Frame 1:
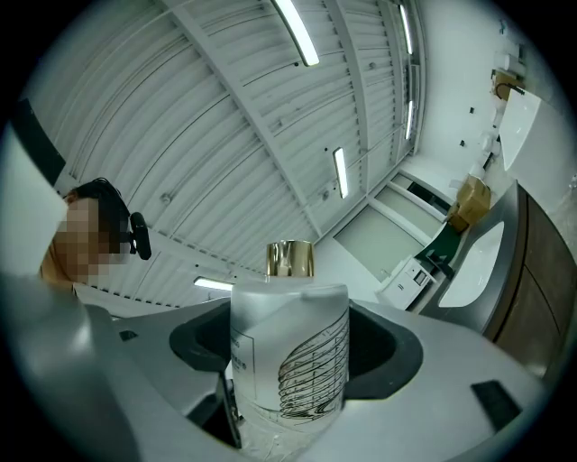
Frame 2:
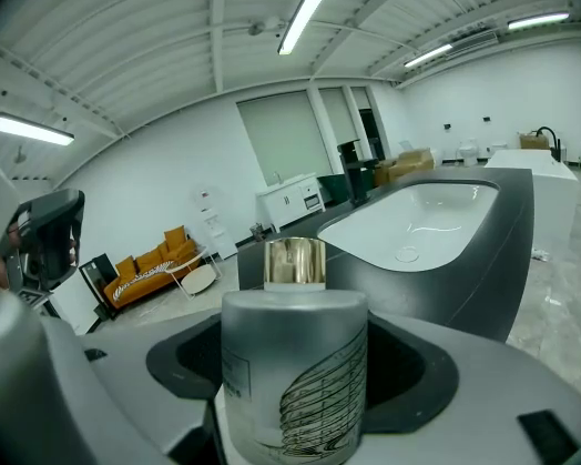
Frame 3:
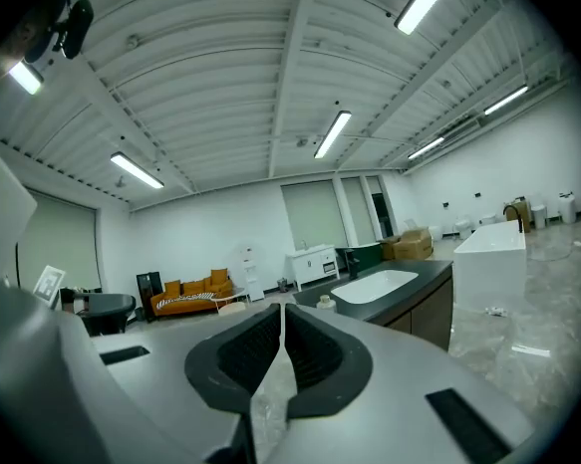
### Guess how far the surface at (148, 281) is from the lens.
Relative to the camera, the surface at (148, 281) sits at a depth of 2.68 m.

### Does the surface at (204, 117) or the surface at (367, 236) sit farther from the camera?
Of the surface at (204, 117) and the surface at (367, 236), the one sitting further away is the surface at (367, 236).

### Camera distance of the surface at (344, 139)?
Measured from the camera, the surface at (344, 139) is 2.91 m away.

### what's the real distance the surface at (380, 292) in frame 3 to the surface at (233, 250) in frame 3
Measured point to point, the surface at (380, 292) in frame 3 and the surface at (233, 250) in frame 3 are 3.24 m apart.

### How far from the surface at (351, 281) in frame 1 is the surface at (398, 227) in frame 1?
Measured in 3D, the distance from the surface at (398, 227) in frame 1 to the surface at (351, 281) in frame 1 is 2.05 m.

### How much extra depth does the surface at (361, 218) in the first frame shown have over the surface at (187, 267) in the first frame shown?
The depth offset of the surface at (361, 218) in the first frame shown relative to the surface at (187, 267) in the first frame shown is 1.70 m.

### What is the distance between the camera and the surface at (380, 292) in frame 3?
Along the camera's viewing axis, the surface at (380, 292) in frame 3 is 0.81 m out.

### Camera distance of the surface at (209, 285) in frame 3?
Measured from the camera, the surface at (209, 285) in frame 3 is 3.04 m away.

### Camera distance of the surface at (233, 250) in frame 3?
Along the camera's viewing axis, the surface at (233, 250) in frame 3 is 3.43 m out.

